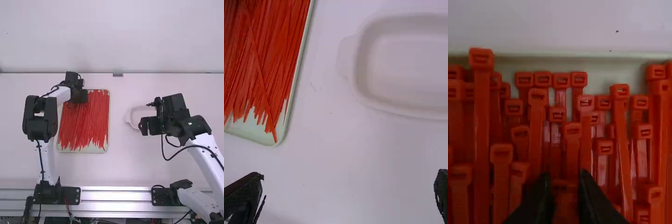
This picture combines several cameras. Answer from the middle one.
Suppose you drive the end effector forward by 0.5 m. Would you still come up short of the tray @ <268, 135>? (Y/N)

N

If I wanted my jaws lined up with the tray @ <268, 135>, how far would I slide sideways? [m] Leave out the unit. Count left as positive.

+0.154

